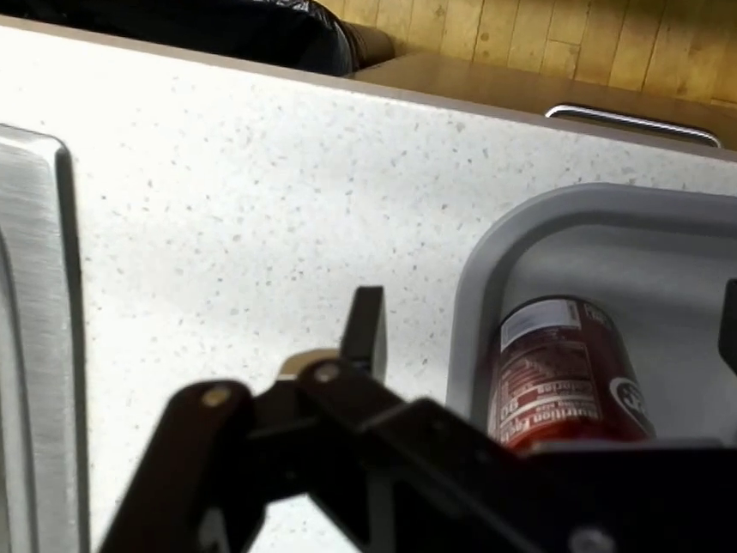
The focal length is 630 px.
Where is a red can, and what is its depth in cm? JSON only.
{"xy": [565, 392], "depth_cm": 19.9}
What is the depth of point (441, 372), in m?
0.293
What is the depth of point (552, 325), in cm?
24.4
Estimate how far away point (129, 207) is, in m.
0.283
